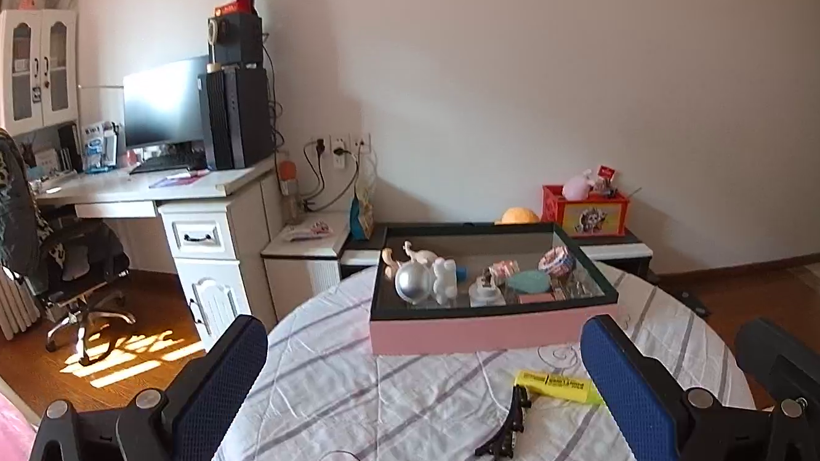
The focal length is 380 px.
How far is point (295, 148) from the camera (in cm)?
156.3
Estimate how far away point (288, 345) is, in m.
0.400
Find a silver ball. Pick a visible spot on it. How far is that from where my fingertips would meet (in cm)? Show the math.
Where the fingertips would meet: pixel (420, 306), depth ≈ 13.1 cm
Silver ball: pixel (414, 279), depth ≈ 41.9 cm
Forward = object depth - fingertip depth = 41.9 - 13.1 = 28.8 cm
Right of the fingertips ≈ -0.7 cm
Down from the fingertips ≈ 4.5 cm
Total distance = √(forward² + right² + down²) = √(28.8² + (-0.7)² + 4.5²) = 29.2 cm
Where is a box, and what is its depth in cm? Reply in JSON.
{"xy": [599, 215], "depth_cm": 139.8}
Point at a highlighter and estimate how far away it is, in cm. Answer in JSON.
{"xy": [578, 390], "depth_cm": 30.6}
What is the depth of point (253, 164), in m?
1.324
